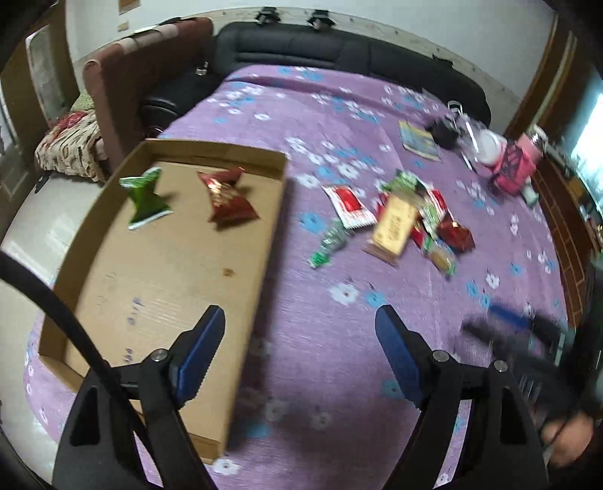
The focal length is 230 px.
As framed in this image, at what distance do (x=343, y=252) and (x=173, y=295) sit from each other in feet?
0.570

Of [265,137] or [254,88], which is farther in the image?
[254,88]

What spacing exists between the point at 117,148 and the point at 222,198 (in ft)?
4.198

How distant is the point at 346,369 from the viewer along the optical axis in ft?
0.586

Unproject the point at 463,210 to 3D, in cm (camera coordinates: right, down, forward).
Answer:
(26.3, -6.0, 30.2)

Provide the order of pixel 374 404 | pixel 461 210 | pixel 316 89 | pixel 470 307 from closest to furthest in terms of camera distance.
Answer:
pixel 374 404
pixel 470 307
pixel 461 210
pixel 316 89

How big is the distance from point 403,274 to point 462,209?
0.188 meters

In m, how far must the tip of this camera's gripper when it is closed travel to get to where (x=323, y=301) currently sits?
0.083

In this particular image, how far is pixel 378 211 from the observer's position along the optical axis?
0.268m

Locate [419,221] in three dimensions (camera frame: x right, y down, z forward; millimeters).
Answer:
(146, -32, 256)

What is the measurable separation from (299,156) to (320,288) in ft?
0.616

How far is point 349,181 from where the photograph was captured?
0.294 m

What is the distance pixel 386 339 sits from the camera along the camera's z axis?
94mm

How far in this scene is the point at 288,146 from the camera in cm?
31.4

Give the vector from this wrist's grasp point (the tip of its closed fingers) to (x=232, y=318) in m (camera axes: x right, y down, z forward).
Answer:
(-0.057, 0.026, 0.057)

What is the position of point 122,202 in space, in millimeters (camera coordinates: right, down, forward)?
(-221, -57, 224)

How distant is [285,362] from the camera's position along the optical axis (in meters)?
0.178

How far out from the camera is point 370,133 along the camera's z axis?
375 mm

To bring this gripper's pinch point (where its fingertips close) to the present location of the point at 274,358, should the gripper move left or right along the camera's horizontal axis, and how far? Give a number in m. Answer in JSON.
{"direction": "left", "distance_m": 0.021}

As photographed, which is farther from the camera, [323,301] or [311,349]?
[323,301]

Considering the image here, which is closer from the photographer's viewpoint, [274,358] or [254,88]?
[274,358]

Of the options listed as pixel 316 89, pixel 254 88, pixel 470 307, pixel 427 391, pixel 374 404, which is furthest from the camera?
pixel 316 89

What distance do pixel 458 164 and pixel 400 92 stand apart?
229 mm

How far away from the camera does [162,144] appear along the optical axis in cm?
24.4

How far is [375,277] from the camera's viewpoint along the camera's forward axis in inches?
8.98

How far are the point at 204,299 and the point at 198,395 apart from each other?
87 millimetres

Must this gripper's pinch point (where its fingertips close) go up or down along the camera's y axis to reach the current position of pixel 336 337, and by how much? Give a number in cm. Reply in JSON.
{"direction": "down", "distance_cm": 4.4}
